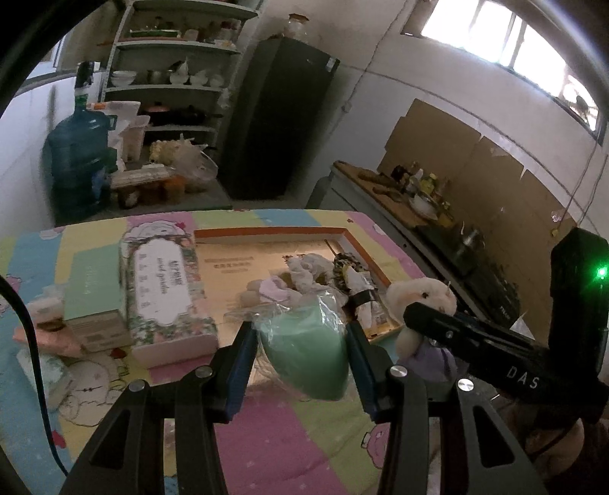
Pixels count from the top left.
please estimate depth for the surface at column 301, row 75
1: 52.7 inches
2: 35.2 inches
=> 1
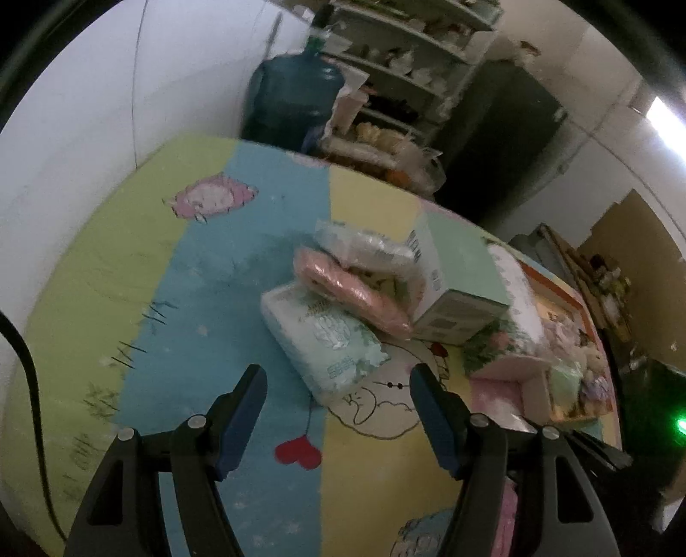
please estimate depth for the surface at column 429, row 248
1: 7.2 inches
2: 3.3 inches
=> 1
